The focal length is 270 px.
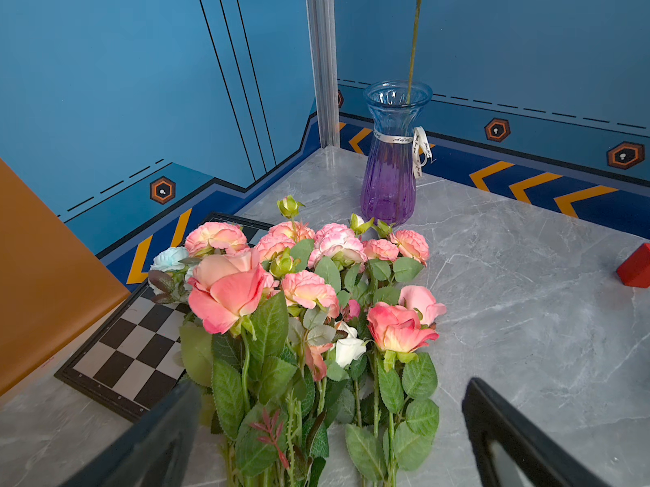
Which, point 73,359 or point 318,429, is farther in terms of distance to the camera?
point 73,359

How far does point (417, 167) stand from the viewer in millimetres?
443

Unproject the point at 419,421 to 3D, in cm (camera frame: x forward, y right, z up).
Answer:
(29.7, 10.3, -18.2)

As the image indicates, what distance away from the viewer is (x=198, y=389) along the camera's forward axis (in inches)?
3.75

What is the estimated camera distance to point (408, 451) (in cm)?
28.7

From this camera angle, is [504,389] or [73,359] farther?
[73,359]

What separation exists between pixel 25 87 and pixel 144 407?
0.37 metres

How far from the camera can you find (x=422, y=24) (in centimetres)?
50.8

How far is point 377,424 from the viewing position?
11.71 inches

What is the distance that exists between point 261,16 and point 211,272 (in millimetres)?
513

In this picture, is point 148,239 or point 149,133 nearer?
point 149,133

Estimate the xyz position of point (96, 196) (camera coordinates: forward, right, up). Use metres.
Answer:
(0.413, -0.337, 0.066)

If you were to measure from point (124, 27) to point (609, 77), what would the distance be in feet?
2.32

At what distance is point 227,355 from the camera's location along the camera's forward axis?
28.3 centimetres

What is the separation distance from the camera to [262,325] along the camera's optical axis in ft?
0.82

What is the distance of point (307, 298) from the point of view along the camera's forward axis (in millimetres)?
284

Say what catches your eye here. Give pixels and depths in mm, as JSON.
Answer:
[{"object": "pale blue bloom", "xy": [171, 258], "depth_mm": 385}, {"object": "red box", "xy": [647, 264], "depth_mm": 369}, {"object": "vase", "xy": [390, 168], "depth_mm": 452}]

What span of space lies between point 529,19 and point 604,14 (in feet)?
0.30
